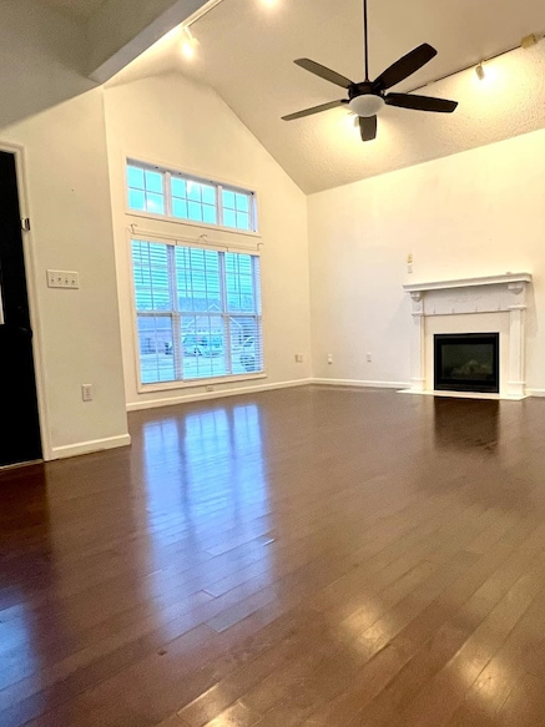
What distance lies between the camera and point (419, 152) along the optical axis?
20.4 ft

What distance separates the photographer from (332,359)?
7.66 metres

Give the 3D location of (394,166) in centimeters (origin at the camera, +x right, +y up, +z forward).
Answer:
(174, 275, 659)

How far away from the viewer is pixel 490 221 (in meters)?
5.74

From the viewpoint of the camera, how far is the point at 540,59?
4.67 m

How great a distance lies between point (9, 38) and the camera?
3.33 meters

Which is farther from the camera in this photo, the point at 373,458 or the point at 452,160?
the point at 452,160

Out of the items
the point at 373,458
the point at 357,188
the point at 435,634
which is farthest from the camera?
the point at 357,188

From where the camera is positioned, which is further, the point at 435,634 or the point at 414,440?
the point at 414,440

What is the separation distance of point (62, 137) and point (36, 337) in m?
1.43

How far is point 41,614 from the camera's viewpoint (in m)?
1.53

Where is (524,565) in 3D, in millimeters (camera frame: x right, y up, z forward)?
(899, -722, 1561)

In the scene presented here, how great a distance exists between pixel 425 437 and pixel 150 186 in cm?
450

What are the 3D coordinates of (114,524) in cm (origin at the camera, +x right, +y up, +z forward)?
(-73, -76, 225)

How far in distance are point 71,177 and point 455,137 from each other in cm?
457

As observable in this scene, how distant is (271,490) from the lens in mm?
2571

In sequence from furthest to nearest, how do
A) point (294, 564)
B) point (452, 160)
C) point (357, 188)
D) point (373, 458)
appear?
1. point (357, 188)
2. point (452, 160)
3. point (373, 458)
4. point (294, 564)

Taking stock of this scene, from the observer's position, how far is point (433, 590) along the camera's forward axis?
1.45m

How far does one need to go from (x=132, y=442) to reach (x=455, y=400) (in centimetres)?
365

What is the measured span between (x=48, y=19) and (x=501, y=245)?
16.3ft

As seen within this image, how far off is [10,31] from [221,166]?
3.51m

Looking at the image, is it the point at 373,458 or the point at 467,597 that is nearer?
the point at 467,597

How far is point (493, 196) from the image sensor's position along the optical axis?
5703mm
